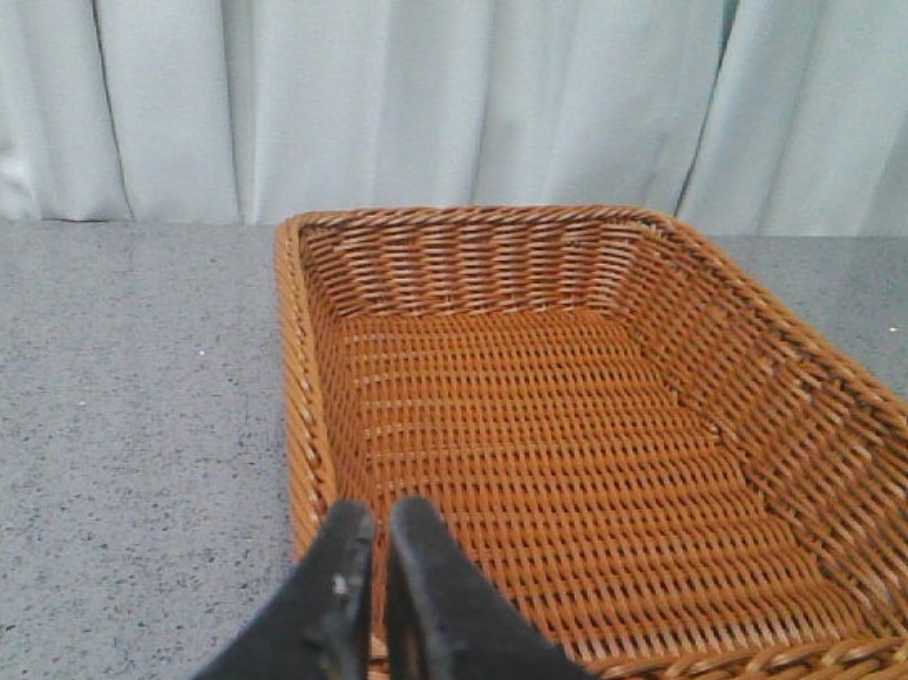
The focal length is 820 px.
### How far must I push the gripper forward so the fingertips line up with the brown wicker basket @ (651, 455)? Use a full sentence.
The approach depth from the fingertips to the brown wicker basket @ (651, 455) is about 9.5in.

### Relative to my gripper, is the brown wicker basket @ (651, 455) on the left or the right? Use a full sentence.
With respect to the fingers, the brown wicker basket @ (651, 455) is located on the right.

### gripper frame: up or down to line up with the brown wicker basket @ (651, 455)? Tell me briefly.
It's down in the gripper's frame.

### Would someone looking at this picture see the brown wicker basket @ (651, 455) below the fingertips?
No.

